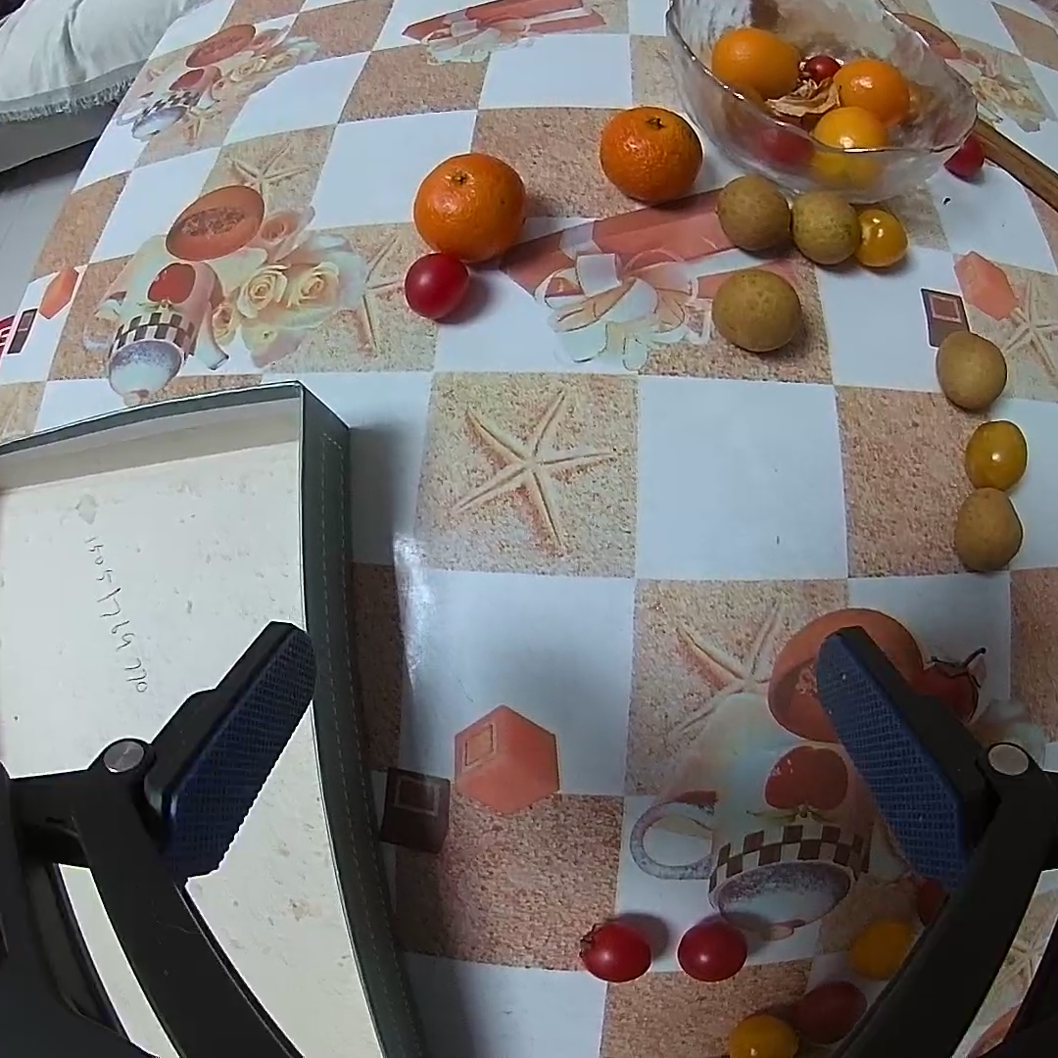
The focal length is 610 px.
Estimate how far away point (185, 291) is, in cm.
21.2
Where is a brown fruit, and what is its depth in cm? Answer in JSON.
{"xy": [754, 211], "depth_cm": 18.3}
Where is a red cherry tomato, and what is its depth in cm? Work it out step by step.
Location: (434, 281)
Edges: (422, 314), (449, 254)
Size in pixels = √((449 - 422)² + (314 - 254)²) = 66 px
True size ≈ 2.1 cm
Distance from the camera = focal length × true size / size in pixels = 610 × 2.1 / 66 = 19.4 cm
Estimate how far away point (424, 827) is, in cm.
15.1
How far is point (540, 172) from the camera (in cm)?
21.8
